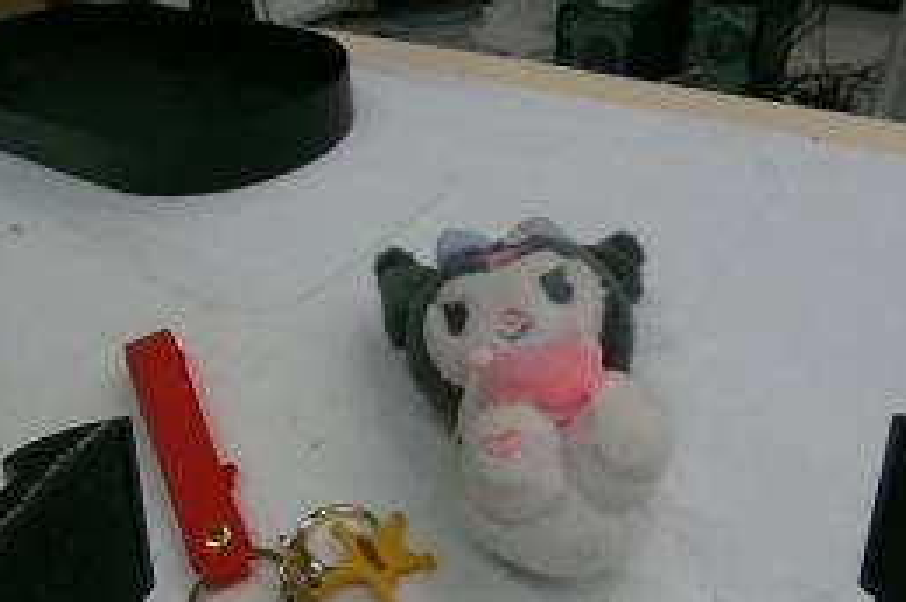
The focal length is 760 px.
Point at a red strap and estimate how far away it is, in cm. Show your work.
Position in the image: (187, 456)
Edge pixels: (162, 468), (215, 450)
Size in the image = √((215 − 162)² + (468 − 450)²) = 56 px
Real size ≈ 1.6 cm
Depth = focal length × real size ÷ size in the image = 760 × 1.6 ÷ 56 = 21.7 cm
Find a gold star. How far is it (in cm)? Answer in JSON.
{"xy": [372, 561], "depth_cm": 20.1}
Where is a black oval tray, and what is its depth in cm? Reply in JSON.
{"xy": [141, 96], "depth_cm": 46.7}
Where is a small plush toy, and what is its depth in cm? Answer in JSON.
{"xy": [533, 393], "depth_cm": 16.9}
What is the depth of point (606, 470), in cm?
16.1
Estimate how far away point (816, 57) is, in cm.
193.2
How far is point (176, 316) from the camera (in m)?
0.292
